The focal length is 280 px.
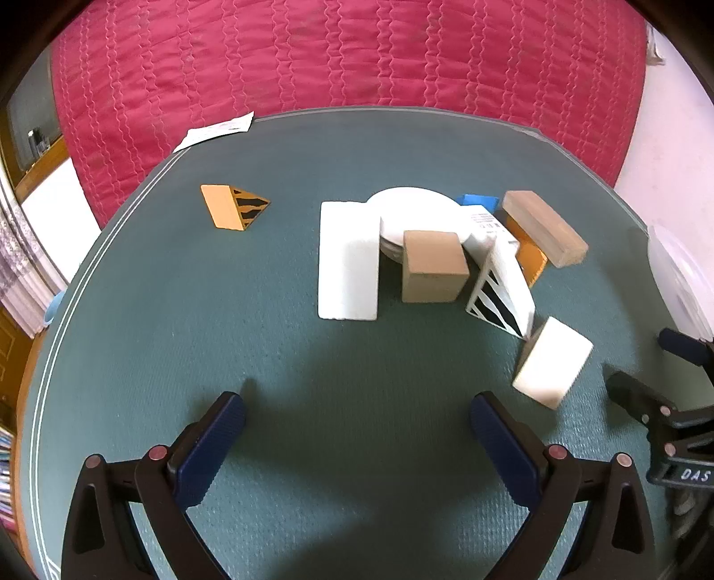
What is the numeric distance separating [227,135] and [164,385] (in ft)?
1.412

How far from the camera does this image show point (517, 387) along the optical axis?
0.377ft

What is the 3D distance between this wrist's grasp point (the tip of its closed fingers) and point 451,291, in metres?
0.066

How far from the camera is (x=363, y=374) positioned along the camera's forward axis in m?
0.123

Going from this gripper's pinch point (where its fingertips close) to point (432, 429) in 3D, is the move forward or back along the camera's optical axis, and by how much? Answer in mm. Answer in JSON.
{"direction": "back", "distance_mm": 23}

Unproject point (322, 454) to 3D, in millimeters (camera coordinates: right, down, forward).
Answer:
(-15, 57, 102)

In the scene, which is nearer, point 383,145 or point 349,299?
point 349,299

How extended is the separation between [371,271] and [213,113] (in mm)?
569

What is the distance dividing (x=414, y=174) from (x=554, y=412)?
0.749 ft

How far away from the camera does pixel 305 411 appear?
0.370 feet

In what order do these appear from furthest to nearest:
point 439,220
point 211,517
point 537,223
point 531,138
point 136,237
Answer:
1. point 531,138
2. point 136,237
3. point 439,220
4. point 537,223
5. point 211,517

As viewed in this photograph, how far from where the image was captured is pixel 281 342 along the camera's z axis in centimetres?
13.2

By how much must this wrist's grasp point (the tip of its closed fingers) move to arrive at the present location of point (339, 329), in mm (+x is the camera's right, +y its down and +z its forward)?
(-10, -27, 7)

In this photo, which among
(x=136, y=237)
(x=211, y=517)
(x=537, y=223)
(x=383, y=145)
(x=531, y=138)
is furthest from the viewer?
(x=531, y=138)

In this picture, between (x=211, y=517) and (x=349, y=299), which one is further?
(x=349, y=299)

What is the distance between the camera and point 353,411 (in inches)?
4.44

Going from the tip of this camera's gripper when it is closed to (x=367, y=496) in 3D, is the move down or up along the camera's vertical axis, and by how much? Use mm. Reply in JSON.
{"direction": "down", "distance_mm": 37}

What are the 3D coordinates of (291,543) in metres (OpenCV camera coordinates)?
(-0.027, 0.090, 0.078)

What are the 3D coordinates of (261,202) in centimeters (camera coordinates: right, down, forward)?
(-7.7, -8.8, 19.5)

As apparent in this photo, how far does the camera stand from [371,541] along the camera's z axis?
3.14 inches

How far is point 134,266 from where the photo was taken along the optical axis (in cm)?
17.3

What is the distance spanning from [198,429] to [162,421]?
0.057 meters

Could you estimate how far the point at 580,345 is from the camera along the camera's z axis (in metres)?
0.101

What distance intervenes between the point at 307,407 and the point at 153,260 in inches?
6.98

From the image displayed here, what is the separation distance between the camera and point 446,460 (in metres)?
0.099

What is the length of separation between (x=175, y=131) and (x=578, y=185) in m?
0.762
